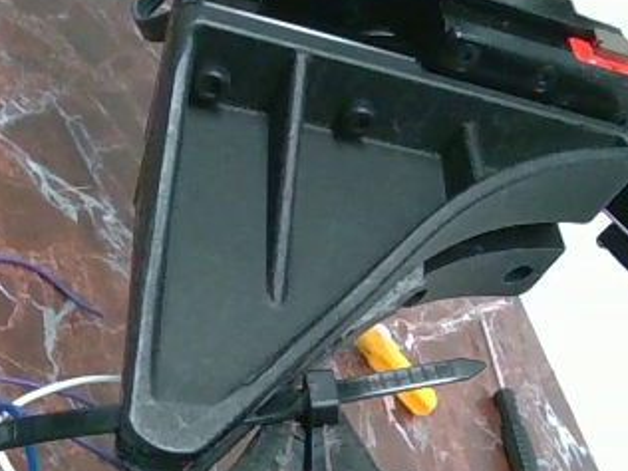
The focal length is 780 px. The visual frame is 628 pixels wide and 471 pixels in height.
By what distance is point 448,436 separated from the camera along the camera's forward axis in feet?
1.53

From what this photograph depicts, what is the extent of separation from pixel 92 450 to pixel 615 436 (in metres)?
0.55

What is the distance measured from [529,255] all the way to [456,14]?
0.06 metres

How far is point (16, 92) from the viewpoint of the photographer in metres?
0.33

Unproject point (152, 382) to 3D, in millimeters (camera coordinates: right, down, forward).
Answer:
(-25, 23, 121)

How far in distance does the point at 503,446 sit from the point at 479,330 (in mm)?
104

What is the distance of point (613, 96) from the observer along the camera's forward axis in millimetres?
170

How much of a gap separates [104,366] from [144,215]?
0.527ft

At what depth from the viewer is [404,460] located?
0.41m

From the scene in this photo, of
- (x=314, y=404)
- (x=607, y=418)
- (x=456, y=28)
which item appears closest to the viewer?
(x=314, y=404)

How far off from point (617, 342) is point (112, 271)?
52.0 centimetres

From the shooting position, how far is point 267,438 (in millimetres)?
122

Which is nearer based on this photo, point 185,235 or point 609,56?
point 185,235

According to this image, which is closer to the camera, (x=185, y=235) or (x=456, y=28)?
(x=185, y=235)

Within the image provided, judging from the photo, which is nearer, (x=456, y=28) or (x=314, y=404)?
(x=314, y=404)

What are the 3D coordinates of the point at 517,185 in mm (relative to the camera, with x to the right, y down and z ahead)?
(41, -10, 158)

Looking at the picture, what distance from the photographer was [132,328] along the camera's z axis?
5.02 inches

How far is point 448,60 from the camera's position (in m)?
0.16

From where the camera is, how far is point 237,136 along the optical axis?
153 millimetres

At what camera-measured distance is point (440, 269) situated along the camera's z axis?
0.569 ft

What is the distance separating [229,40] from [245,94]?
0.01m

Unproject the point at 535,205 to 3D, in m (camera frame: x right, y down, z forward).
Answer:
(0.047, -0.006, 0.166)

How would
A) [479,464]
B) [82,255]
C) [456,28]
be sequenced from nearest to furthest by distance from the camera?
[456,28] < [82,255] < [479,464]
